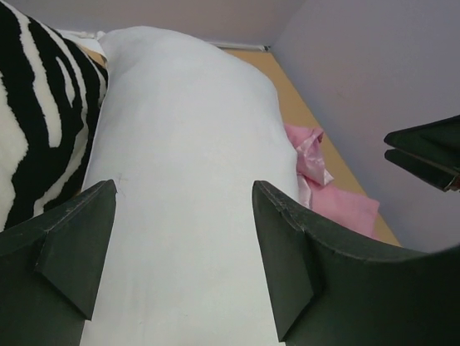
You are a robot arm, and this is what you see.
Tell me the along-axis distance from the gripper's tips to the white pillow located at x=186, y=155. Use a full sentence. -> Measured along the approach axis, the fingertips are short of the white pillow located at x=186, y=155 by 12.8cm.
